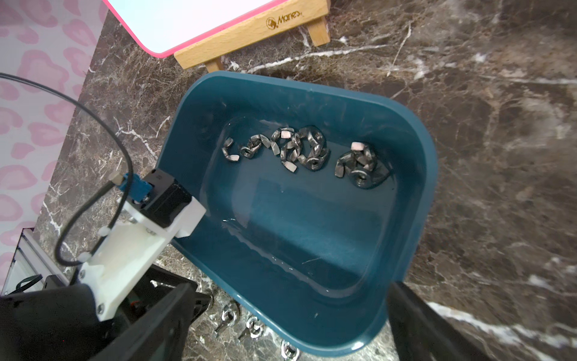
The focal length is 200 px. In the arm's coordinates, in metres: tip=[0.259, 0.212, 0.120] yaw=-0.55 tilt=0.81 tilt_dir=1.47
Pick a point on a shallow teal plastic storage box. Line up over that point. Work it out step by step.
Shallow teal plastic storage box: pixel (305, 243)
Where the gripper would land: (334, 266)
Gap right in the picture: about -0.028 m
Gap up in the picture: about 0.019 m
Picture right, in the arm's axes = (cos(yaw), sin(yaw)) = (cos(-0.55), sin(-0.55)) = (0.853, -0.523)
Picture up, in the arm's axes = (-sin(yaw), cos(yaw)) = (0.523, 0.853)
Move = gap right * picture right + gap up * picture up = -0.028 * (0.853, -0.523) + 0.019 * (0.523, 0.853) = (-0.014, 0.031) m
Goal = tip + move = (0.259, 0.212) + (-0.014, 0.031) = (0.245, 0.243) m
Distance to move = sqrt((-0.014)^2 + 0.031^2) = 0.034 m
Lined up before moving (within 0.02 m)? 0.034 >= 0.02, so no
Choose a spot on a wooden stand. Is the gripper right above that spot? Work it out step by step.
Wooden stand: pixel (295, 13)
Where the gripper would land: (334, 266)
Gap right in the picture: about -0.013 m
Gap up in the picture: about 0.217 m
Picture right, in the arm's axes = (cos(yaw), sin(yaw)) = (cos(-0.55), sin(-0.55)) = (0.853, -0.523)
Picture up, in the arm's axes = (-sin(yaw), cos(yaw)) = (0.523, 0.853)
Move = gap right * picture right + gap up * picture up = -0.013 * (0.853, -0.523) + 0.217 * (0.523, 0.853) = (0.102, 0.192) m
Goal = tip + move = (0.259, 0.212) + (0.102, 0.192) = (0.361, 0.404) m
Distance to move = sqrt(0.102^2 + 0.192^2) = 0.217 m
Lined up (within 0.02 m)? 0.217 >= 0.02, so no
